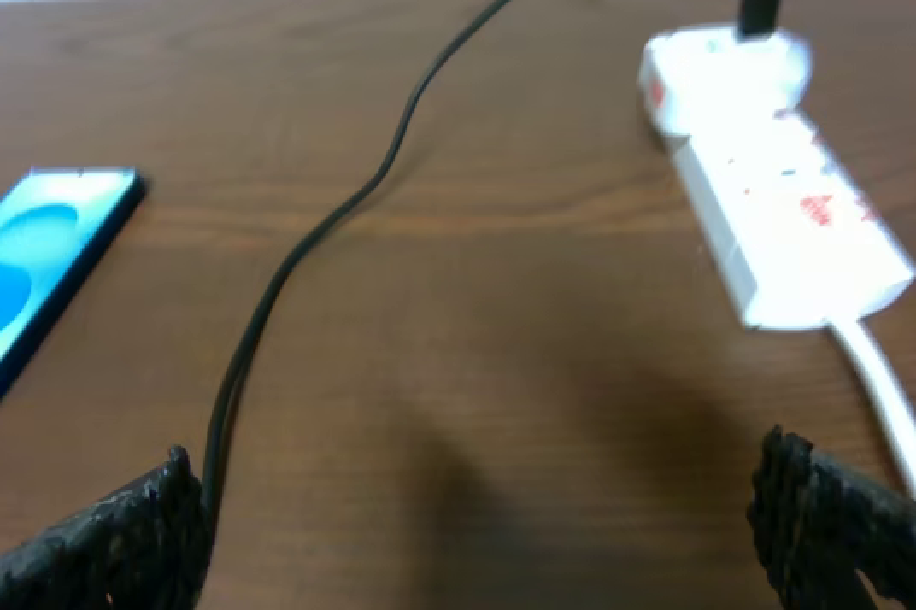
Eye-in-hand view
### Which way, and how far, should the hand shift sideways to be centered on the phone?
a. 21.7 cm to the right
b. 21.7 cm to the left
b

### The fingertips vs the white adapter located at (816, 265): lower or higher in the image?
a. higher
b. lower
b

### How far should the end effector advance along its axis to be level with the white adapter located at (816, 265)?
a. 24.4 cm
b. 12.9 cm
b

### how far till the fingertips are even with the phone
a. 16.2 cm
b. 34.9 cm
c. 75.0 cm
a

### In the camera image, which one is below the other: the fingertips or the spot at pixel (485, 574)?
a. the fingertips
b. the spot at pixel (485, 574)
b

